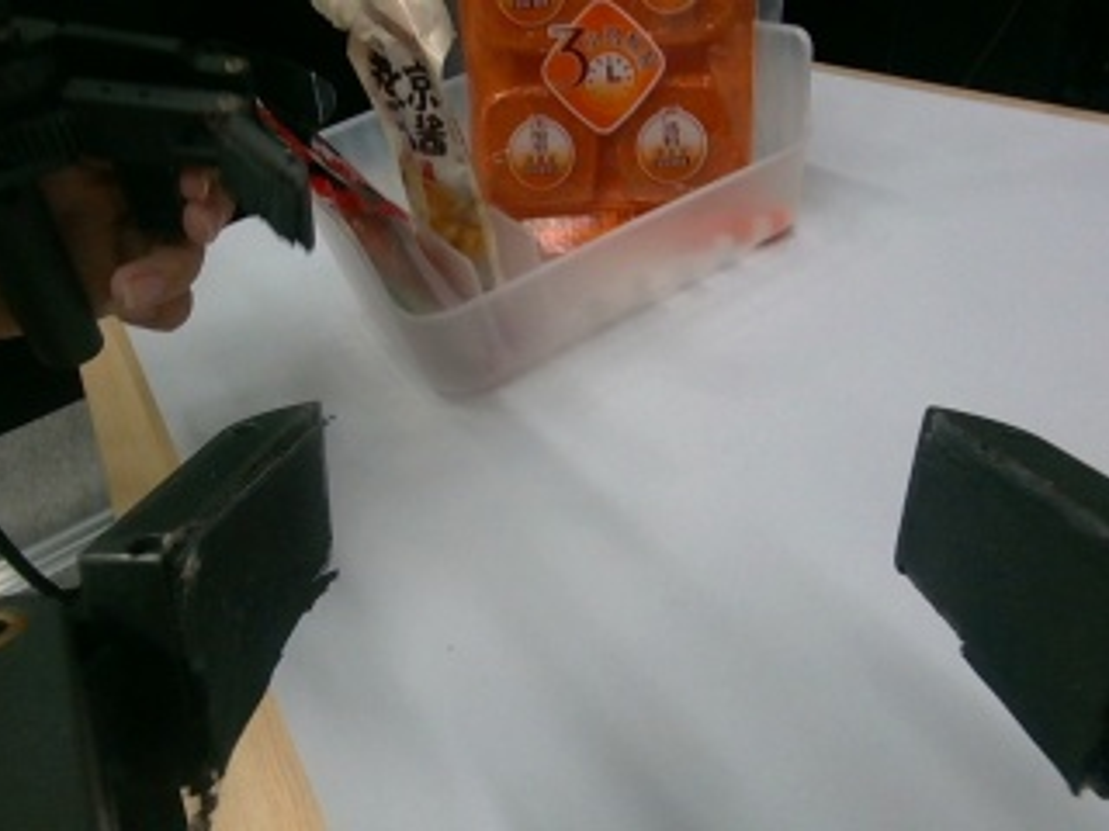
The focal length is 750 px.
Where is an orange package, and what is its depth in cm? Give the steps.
Position in the image: (608, 77)
Opposite edges: (473, 126), (750, 126)
Size in pixels = 750 - 473 = 277 px
Actual size ≈ 14.3 cm
Distance = focal length · actual size / size in pixels = 750 · 14.3 / 277 = 38.7 cm
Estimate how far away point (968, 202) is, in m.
0.379
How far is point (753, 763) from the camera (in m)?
0.199
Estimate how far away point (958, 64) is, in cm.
137.0
